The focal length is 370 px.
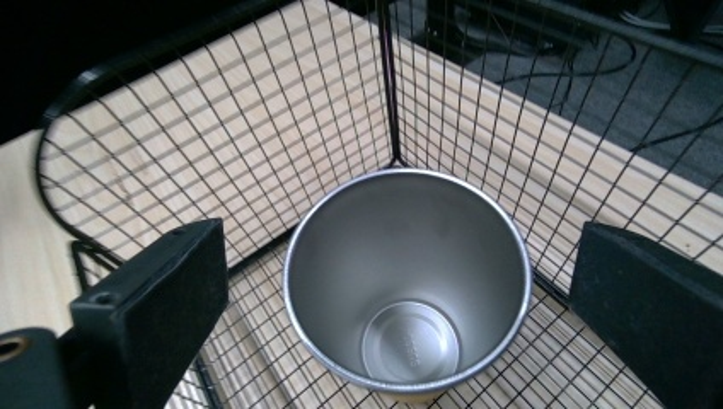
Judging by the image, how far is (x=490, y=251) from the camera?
147mm

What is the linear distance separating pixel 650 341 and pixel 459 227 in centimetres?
9.1

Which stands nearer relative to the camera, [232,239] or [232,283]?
[232,283]

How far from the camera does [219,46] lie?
17.97 inches

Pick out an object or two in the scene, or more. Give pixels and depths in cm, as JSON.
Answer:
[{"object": "cup", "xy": [410, 280], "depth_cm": 19.2}]

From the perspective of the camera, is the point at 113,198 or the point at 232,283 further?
the point at 113,198

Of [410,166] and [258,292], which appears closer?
[258,292]

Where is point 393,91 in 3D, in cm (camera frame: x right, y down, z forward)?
(2.2, -7.8, 25.1)

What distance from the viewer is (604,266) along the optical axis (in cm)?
8.1

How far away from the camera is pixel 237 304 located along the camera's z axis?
0.830 ft

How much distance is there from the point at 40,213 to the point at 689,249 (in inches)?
20.11

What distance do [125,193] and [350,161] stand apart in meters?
0.21

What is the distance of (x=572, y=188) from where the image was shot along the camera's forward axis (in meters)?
0.27

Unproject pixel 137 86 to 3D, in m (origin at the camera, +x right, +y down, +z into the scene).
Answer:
(-0.264, -0.142, 0.436)

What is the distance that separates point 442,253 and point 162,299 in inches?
5.26

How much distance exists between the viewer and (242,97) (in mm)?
391

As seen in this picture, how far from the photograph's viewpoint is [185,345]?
0.07 metres

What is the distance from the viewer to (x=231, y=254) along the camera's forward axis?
0.28m
